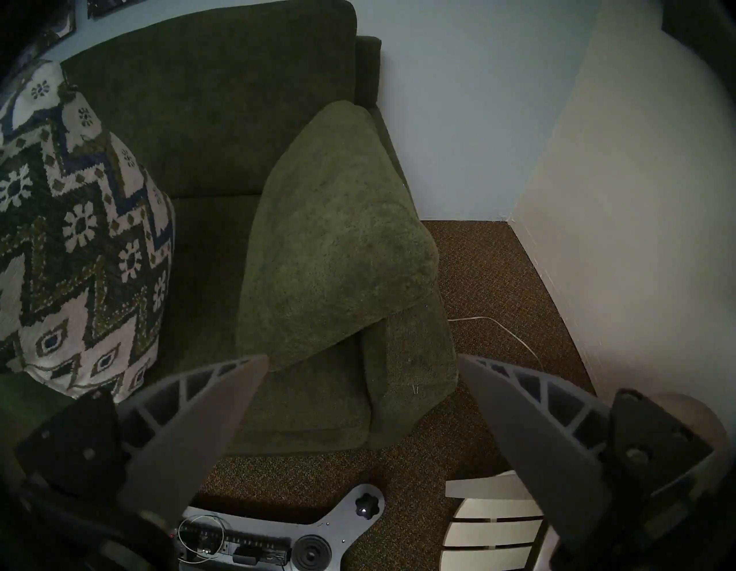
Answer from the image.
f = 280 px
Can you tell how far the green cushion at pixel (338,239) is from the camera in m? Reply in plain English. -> About 0.289 meters.
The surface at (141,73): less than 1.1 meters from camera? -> yes
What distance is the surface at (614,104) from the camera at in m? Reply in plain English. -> It's roughly 0.758 meters from the lens.
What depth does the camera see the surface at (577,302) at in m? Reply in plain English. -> Somewhere near 1.080 meters.
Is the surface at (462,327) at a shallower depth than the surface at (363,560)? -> no
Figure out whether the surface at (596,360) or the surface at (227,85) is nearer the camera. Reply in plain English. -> Pretty sure it's the surface at (227,85).
